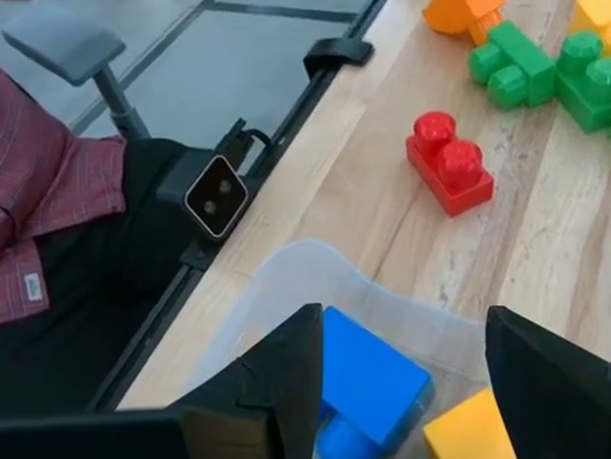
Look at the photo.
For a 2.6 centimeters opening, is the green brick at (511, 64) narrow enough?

no

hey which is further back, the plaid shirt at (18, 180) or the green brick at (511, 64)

the plaid shirt

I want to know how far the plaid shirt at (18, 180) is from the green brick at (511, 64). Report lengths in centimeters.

58 centimeters

